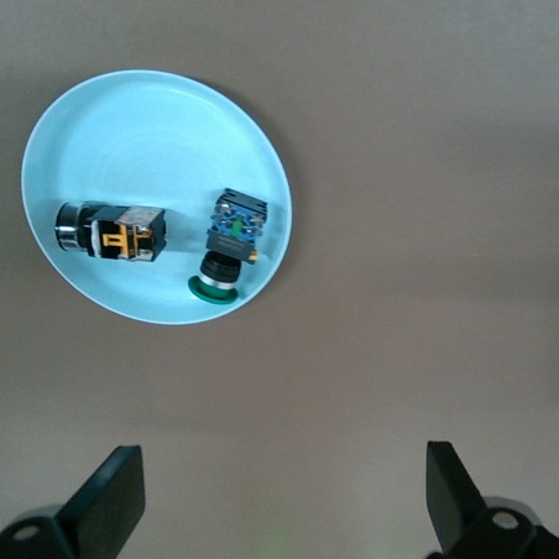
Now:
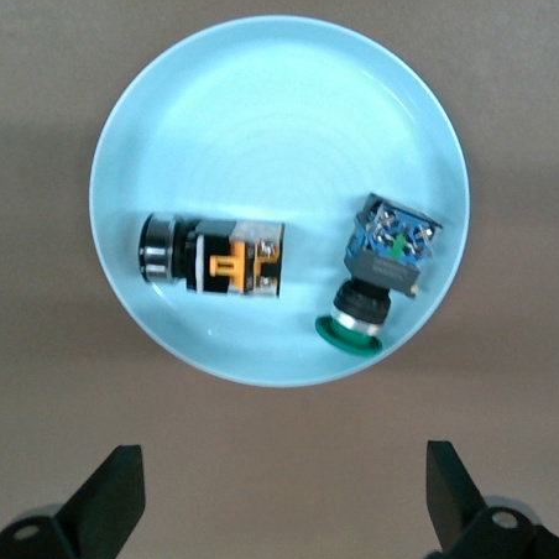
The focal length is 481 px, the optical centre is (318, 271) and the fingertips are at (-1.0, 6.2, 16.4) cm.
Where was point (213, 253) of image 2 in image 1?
[104, 231]
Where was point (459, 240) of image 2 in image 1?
[287, 223]
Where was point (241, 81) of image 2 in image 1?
[125, 110]
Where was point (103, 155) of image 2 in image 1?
[28, 163]
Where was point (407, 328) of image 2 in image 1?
[258, 283]
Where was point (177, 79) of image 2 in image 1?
[77, 110]
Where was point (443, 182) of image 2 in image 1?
[278, 181]
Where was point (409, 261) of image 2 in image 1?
[246, 238]
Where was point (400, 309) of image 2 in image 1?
[252, 270]
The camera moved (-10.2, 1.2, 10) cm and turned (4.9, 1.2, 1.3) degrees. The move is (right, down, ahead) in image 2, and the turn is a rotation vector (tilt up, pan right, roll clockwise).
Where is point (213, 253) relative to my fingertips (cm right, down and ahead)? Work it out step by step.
Match in image 1: (104, 231)
Lens distortion: small
With the camera's turn undone = (104, 231) rotated by (-4.9, -1.2, -1.3) degrees = (92, 277)
Shift in x = 92 - 213 = -121 px
Pixels from centre = 92 - 318 = -226 px
Depth = (focal length * move right - pixels from centre * move ahead) / shift = (481 * (-10.2) - (-226) * 10) / (-121) = (-4906.2 - (-2260)) / (-121) = -2646.2 / (-121) = 21.9 cm
Right of the camera = (x - centre x) * depth / focal length = (213 - 318) * 21.9 / 481 = -4.8 cm
Down from the camera = (y - centre y) * depth / focal length = (253 - 271) * 21.9 / 481 = -0.8 cm
Offset = (right, down, depth) - fingertips = (-4.8, -0.8, 21.9) - (-1.0, 6.2, 16.4) = (-3.8, -7.0, 5.5) cm
Between the fingers? no
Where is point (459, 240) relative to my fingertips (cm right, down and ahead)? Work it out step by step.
Match in image 1: (287, 223)
Lens distortion: small
With the camera's turn undone = (287, 223) rotated by (-4.9, -1.2, -1.3) degrees = (276, 265)
Shift in x = 276 - 459 = -183 px
Pixels from centre = 276 - 318 = -42 px
Depth = (focal length * move right - pixels from centre * move ahead) / shift = (481 * (-10.2) - (-42) * 10) / (-183) = (-4906.2 - (-420)) / (-183) = -4486.2 / (-183) = 24.5 cm
Right of the camera = (x - centre x) * depth / focal length = (459 - 318) * 24.5 / 481 = 7.2 cm
Down from the camera = (y - centre y) * depth / focal length = (240 - 271) * 24.5 / 481 = -1.6 cm
Offset = (right, down, depth) - fingertips = (7.2, -1.6, 24.5) - (-1.0, 6.2, 16.4) = (8.2, -7.8, 8.1) cm
Between the fingers? no
